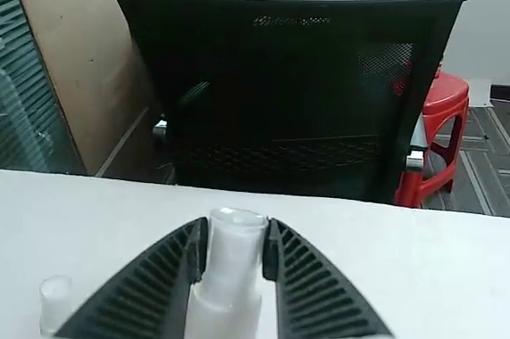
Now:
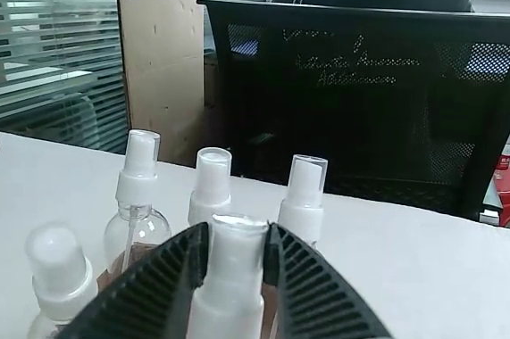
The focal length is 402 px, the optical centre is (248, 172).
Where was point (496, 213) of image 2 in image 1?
[421, 153]
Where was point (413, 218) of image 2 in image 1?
[342, 210]
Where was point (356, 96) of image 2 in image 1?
[283, 67]
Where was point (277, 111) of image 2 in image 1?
[206, 86]
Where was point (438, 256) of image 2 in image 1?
[363, 255]
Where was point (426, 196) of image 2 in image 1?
[360, 148]
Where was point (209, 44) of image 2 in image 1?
out of view
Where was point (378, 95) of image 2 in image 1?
[304, 64]
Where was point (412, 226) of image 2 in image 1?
[341, 220]
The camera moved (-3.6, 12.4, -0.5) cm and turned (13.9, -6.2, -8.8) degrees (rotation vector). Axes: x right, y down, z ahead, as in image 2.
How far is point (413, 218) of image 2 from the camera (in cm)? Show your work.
Same point in image 1: (342, 210)
Lens distortion: small
Without the rotation = (342, 210) rotated by (-13.9, 6.2, 8.8) degrees = (381, 335)
Disparity in y = 335 - 218 = 117 px
Pixels from centre = 335 - 172 = 163 px
Depth = (focal length × move down - pixels from centre × move ahead) / disparity = (402 × 12.4 - 163 × (-0.5)) / 117 = (4984.8 - (-81.5)) / 117 = 5066.3 / 117 = 43.3 cm
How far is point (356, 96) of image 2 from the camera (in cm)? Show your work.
Same point in image 1: (283, 67)
Lens distortion: small
Without the rotation = (283, 67) rotated by (-13.9, 6.2, 8.8) degrees = (334, 175)
Disparity in y = 175 - 96 = 79 px
Pixels from centre = 175 - 172 = 3 px
Depth = (focal length × move down - pixels from centre × move ahead) / disparity = (402 × 12.4 - 3 × (-0.5)) / 79 = (4984.8 - (-1.5)) / 79 = 4986.3 / 79 = 63.1 cm
